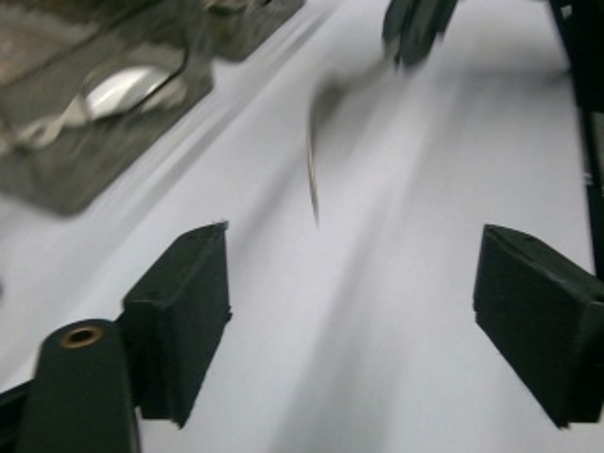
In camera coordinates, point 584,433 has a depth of 16.2 cm.
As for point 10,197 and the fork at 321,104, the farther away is the fork at 321,104.
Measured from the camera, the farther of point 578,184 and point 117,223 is point 578,184.
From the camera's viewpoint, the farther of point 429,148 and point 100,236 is point 429,148.
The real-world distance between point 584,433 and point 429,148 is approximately 18.1 cm.
